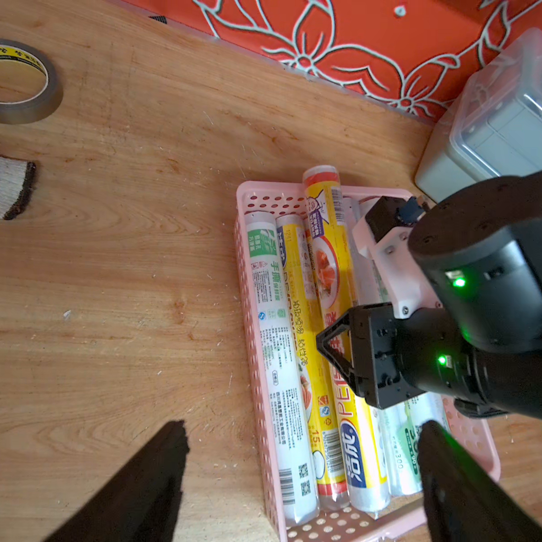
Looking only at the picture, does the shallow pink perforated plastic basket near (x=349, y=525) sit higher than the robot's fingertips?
No.
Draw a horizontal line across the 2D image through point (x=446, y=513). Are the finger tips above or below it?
In the 2D image, the finger tips are above point (x=446, y=513).
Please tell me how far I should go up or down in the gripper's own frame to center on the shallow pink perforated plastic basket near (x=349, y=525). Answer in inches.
In the end effector's frame, the vertical correction needed to align with the shallow pink perforated plastic basket near (x=349, y=525) is 9.5 inches down.
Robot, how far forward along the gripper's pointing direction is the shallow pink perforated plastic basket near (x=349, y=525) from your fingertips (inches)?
The shallow pink perforated plastic basket near (x=349, y=525) is 3.3 inches ahead.
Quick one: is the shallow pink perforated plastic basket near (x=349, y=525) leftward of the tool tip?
no
